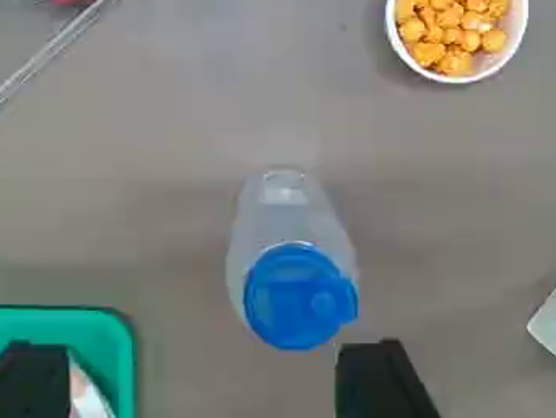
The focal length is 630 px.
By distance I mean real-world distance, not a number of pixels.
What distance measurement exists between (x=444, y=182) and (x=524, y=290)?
0.14 metres

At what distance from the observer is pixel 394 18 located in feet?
1.70

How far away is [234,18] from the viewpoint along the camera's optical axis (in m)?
0.57

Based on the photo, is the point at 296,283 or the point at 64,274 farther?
the point at 64,274

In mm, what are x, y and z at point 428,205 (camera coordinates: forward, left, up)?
(619, -145, 4)

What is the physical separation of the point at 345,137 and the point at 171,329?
0.26 meters

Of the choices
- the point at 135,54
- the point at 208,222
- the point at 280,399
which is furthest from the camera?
the point at 280,399

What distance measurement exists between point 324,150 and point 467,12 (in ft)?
0.58

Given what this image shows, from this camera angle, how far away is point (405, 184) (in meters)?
0.61

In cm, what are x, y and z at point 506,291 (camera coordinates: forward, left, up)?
(64.2, -22.5, -8.1)

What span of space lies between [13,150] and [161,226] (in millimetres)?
162

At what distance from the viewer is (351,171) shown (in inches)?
24.00

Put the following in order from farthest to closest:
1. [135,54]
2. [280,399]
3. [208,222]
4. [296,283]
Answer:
[280,399] → [208,222] → [135,54] → [296,283]

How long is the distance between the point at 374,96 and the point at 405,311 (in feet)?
0.71

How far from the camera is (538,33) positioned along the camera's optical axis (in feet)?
1.92

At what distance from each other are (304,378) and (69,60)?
15.44 inches

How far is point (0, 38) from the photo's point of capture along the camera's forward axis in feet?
1.88

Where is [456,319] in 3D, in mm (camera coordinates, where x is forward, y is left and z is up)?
(647, -177, -109)

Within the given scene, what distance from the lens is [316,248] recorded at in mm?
390

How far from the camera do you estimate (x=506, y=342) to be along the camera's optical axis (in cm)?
65.4

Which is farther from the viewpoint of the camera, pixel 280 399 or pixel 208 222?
pixel 280 399

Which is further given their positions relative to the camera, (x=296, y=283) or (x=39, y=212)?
(x=39, y=212)

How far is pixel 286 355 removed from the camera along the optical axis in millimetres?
652
